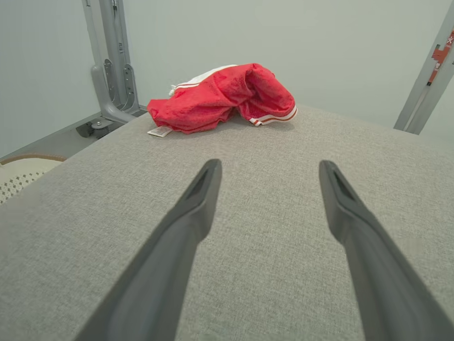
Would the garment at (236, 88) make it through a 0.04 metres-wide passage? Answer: No
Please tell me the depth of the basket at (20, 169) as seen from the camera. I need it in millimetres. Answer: 566 millimetres
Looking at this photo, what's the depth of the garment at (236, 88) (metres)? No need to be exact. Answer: 0.33 metres
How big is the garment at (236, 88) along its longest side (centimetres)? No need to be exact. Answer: 19 centimetres
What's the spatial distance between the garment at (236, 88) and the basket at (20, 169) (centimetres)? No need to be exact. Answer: 61 centimetres
